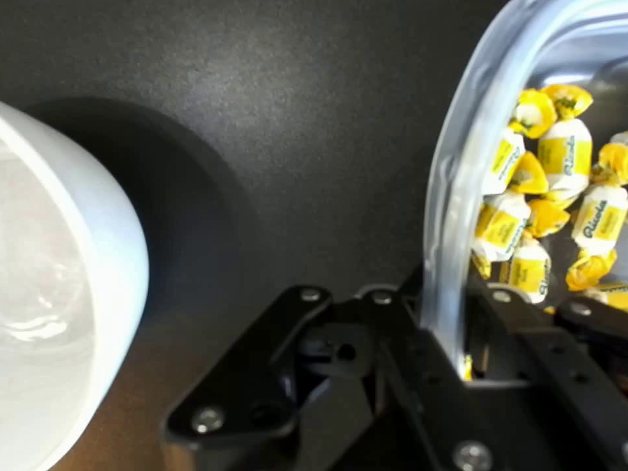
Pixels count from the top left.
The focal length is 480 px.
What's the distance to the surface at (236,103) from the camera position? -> approx. 0.223 meters
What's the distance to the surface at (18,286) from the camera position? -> approx. 0.238 meters
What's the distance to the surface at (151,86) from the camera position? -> approx. 0.228 meters
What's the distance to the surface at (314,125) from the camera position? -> approx. 0.218 meters
